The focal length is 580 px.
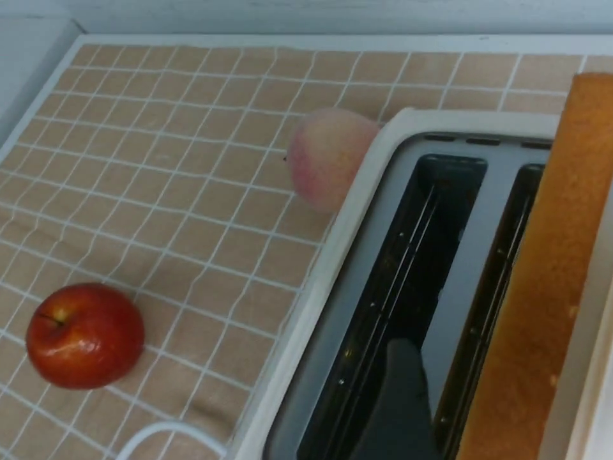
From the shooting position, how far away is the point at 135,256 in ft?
1.772

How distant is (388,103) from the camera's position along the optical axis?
0.490m

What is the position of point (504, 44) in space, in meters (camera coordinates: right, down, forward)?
(0.160, -0.150, 0.467)

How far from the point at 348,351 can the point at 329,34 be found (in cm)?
42.9

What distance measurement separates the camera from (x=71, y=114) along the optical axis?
72.0cm

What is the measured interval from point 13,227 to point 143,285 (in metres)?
0.233

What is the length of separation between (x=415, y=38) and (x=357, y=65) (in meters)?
0.056

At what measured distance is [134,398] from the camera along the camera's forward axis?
45.5 cm

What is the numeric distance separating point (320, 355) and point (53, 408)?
370 millimetres

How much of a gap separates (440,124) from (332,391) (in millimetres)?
116

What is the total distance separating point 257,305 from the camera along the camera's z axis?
44.2cm

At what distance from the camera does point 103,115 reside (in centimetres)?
68.3

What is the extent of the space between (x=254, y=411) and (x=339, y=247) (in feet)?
0.224

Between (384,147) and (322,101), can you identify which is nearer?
(384,147)

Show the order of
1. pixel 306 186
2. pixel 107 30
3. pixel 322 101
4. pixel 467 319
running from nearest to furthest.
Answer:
pixel 467 319
pixel 306 186
pixel 322 101
pixel 107 30

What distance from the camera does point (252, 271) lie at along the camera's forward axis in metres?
0.464

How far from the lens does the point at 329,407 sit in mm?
202

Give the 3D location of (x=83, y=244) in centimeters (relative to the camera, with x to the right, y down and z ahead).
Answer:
(-22.0, 1.4, 58.3)

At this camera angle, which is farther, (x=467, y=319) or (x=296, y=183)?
(x=296, y=183)

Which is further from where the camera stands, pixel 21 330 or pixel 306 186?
pixel 21 330

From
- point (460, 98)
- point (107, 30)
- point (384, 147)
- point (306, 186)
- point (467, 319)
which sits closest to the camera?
point (467, 319)

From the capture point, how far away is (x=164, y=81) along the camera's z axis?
662 millimetres

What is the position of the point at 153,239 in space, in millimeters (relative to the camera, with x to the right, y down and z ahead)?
(-141, 9, 541)
